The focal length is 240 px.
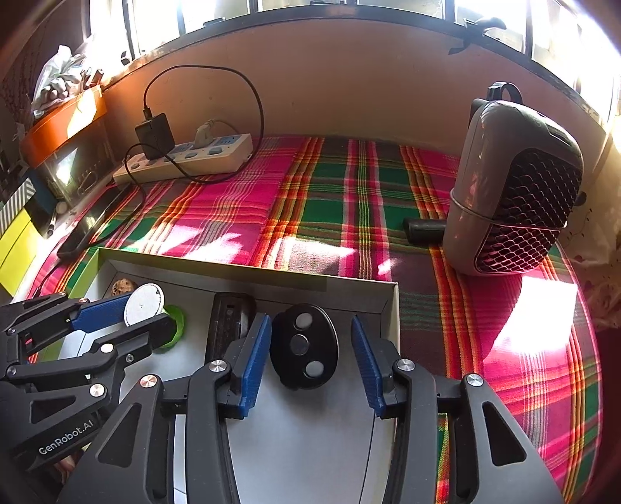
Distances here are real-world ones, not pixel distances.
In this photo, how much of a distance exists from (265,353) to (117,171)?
42.0 centimetres

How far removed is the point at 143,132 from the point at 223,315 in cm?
32.1

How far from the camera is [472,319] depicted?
13.7cm

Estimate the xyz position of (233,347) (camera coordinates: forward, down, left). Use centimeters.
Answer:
(8.9, 3.6, 3.1)

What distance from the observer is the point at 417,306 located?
0.486 ft

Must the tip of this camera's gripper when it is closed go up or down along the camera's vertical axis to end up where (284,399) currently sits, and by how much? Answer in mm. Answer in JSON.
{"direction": "down", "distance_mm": 40}

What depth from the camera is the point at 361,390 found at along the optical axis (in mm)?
115

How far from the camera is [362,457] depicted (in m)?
0.091

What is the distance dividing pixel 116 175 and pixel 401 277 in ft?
1.457

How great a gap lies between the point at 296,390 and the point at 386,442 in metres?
0.058

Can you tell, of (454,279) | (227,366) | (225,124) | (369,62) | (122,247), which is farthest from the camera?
(225,124)

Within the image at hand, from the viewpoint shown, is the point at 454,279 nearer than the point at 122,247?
Yes

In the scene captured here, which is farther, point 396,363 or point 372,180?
point 372,180

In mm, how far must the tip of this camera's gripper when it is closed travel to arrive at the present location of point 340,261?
62

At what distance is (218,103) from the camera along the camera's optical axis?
315mm

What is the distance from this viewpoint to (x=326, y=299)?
0.453ft

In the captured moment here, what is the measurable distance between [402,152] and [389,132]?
0.045 m

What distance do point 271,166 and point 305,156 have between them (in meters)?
0.048

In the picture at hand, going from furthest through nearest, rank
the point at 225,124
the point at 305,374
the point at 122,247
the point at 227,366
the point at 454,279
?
the point at 225,124
the point at 122,247
the point at 454,279
the point at 305,374
the point at 227,366

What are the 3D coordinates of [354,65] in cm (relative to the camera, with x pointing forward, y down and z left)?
(24.1, -26.5, -6.3)

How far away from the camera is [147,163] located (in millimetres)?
289

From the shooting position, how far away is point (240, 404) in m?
0.064

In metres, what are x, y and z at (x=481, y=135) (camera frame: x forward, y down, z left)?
(0.095, -0.070, -0.097)

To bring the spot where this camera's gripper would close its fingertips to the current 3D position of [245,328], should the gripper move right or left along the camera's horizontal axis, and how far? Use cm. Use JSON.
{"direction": "left", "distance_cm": 3.6}

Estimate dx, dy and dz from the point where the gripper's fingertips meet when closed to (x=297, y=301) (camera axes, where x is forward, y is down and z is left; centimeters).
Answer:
(1.3, -1.2, 0.8)

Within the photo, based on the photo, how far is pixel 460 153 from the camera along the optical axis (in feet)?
0.969

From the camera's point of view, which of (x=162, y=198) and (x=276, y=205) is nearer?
(x=276, y=205)
